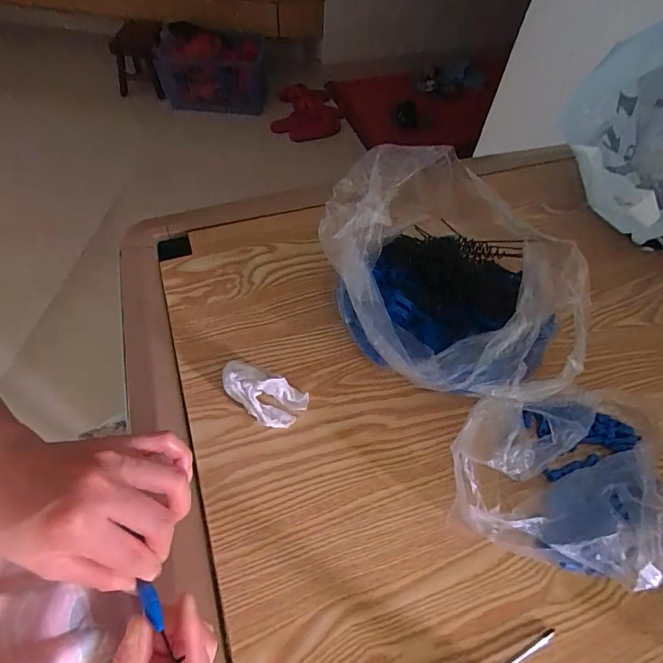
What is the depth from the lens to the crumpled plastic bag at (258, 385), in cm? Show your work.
Opposite edges: (223, 368), (296, 418)
True span across the view ≈ 8.9 cm
Span in pixels = √((296 - 223)² + (418 - 368)²) = 88 px
Focal length ≈ 430 px
Distance from the camera = focal length × true span / span in pixels = 430 × 8.9 / 88 = 43.5 cm
